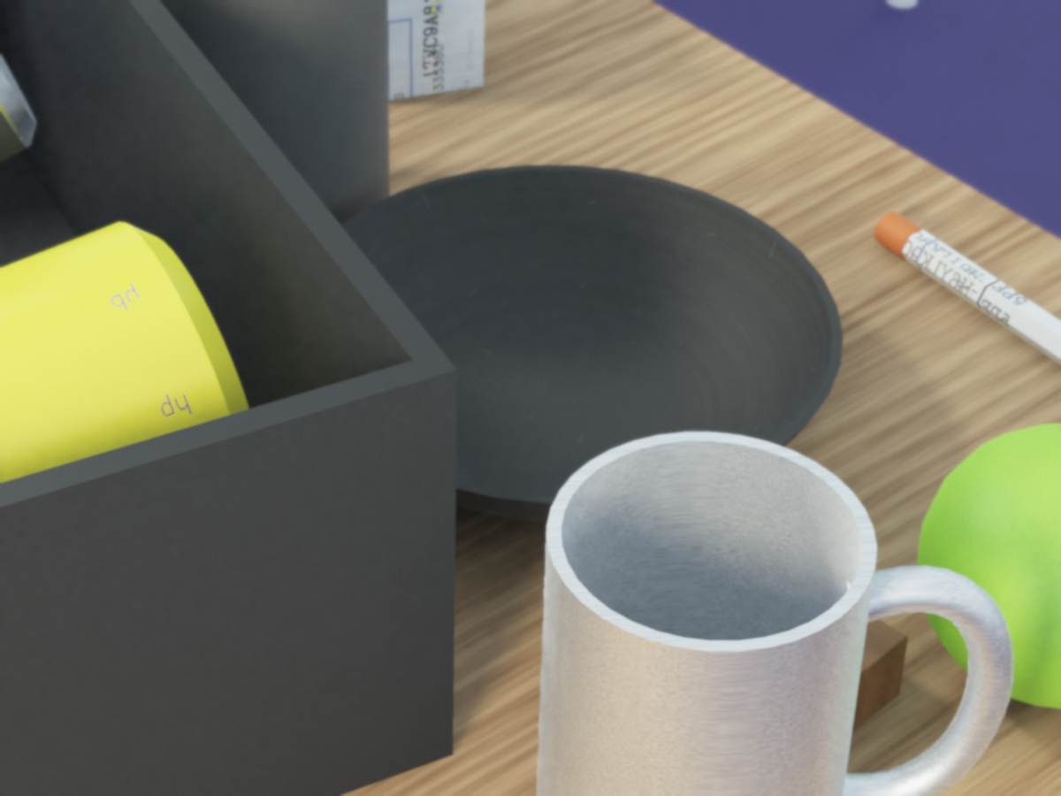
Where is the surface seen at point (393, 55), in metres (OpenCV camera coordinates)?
(-0.045, -0.112, 0.885)

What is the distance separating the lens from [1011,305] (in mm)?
800

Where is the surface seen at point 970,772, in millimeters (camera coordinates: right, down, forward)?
(108, 92, 665)

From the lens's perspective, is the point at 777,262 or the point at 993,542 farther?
the point at 777,262

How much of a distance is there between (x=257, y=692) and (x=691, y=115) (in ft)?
1.11

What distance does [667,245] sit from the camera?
31.56 inches

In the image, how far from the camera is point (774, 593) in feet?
2.01

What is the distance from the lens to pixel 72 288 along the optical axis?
61.7 centimetres

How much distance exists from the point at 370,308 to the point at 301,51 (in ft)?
0.55

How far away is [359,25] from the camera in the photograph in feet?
2.51

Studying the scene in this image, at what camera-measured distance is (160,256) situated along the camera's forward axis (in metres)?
0.62

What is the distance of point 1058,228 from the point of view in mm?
2175

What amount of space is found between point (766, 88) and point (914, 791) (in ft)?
1.14

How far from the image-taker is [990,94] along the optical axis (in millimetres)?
2330

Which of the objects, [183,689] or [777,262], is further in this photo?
[777,262]

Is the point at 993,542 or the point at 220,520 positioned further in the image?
the point at 993,542

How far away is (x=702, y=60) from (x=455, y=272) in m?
0.17
